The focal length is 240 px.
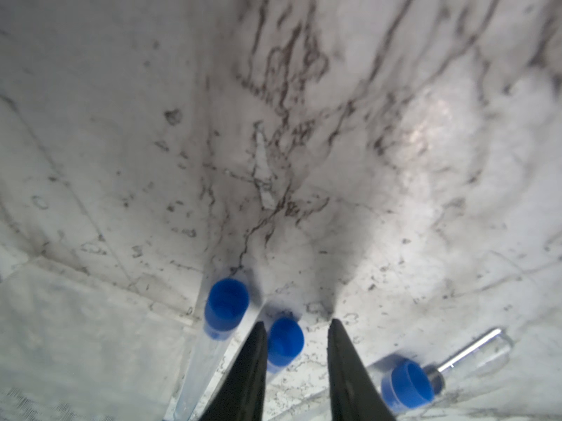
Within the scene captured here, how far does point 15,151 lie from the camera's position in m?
0.076

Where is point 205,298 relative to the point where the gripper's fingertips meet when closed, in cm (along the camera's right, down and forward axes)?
(-3.7, -1.1, 1.1)

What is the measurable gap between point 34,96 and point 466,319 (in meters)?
0.155

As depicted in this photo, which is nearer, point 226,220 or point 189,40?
point 189,40

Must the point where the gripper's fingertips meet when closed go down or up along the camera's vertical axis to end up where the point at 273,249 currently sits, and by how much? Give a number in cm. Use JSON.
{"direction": "up", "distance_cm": 3.5}

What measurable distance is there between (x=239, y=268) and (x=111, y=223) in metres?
0.048

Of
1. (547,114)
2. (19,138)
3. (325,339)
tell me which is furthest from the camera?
(325,339)

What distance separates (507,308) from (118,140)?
13.9cm

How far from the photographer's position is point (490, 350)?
0.098 metres

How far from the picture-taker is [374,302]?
0.301 ft

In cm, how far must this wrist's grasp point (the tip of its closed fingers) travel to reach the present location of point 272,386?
8.1

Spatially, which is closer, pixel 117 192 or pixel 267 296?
pixel 117 192

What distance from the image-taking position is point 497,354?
0.099 m

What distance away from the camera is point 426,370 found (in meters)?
0.115

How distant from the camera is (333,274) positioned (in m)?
0.086

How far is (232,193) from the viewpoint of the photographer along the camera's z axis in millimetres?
72

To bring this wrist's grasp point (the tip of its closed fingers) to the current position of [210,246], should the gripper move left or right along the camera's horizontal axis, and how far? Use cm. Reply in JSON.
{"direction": "left", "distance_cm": 2.9}

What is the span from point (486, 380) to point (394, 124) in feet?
0.441

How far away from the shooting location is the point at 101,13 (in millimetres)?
51

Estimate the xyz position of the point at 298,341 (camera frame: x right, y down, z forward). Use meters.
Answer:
(0.007, 0.052, 0.101)

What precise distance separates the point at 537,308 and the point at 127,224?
14.9 centimetres

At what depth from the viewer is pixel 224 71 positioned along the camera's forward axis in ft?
0.175

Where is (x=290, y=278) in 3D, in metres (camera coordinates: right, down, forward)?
(0.004, 0.024, 0.091)

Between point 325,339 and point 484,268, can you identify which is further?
point 325,339

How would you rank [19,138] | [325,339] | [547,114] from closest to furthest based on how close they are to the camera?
[547,114]
[19,138]
[325,339]

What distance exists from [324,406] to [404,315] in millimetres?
107

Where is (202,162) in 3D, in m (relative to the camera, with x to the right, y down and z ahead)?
(-0.022, -0.013, 0.068)
